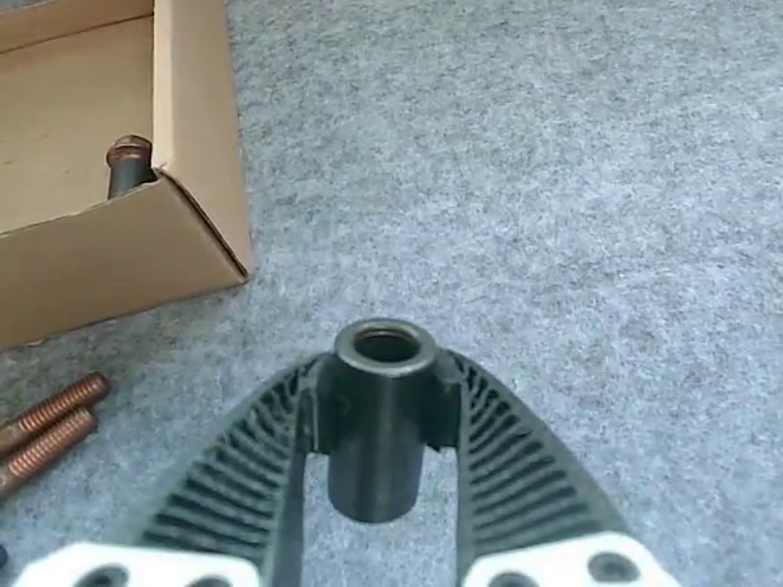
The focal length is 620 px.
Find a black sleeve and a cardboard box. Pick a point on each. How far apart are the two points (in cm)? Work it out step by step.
Black sleeve: at (379, 455), depth ≈ 11.6 cm
Cardboard box: at (179, 219), depth ≈ 19.4 cm
Offset in the image plane ≈ 8.5 cm
Depth offset = 19.4 - 11.6 = 7.8 cm
Distance = sqrt(offset in the image plane^2 + depth offset^2) = sqrt(8.5^2 + 7.8^2) = 11.5 cm
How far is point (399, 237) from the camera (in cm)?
23.5
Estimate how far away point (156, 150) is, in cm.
18.4
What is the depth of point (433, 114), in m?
0.265
